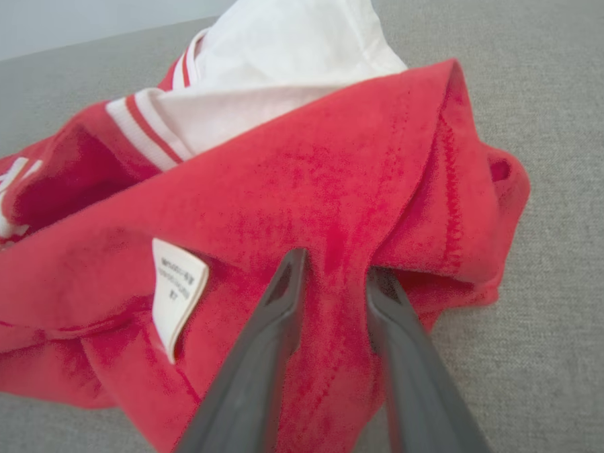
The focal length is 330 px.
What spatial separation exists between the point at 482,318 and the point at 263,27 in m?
0.162

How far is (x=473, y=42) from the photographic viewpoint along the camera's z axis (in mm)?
201

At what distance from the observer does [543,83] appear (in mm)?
165

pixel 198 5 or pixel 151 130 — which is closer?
pixel 151 130

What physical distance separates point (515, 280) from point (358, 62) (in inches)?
4.76

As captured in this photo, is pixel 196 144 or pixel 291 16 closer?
pixel 196 144

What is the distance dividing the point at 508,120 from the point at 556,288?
0.091 meters

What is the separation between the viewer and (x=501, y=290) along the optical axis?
4.52 inches

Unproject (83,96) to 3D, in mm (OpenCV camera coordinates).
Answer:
(-171, -102, 284)

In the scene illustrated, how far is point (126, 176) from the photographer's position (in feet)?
0.456

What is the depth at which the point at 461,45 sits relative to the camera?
0.203 meters

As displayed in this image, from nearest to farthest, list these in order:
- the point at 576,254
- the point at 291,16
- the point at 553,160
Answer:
1. the point at 576,254
2. the point at 553,160
3. the point at 291,16

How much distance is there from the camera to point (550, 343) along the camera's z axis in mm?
101

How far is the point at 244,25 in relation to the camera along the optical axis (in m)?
0.166

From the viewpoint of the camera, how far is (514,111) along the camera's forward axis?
0.159 m

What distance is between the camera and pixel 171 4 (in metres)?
0.508

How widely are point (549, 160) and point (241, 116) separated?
136 mm

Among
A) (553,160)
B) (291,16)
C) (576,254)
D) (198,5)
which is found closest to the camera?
(576,254)

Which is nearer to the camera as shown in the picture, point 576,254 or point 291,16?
point 576,254

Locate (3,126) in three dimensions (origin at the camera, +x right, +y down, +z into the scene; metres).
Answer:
(-0.240, -0.080, 0.290)

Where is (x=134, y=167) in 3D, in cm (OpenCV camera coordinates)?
(-6.3, -2.2, 13.4)

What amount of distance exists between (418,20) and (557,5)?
0.314ft

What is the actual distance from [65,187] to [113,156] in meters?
0.023
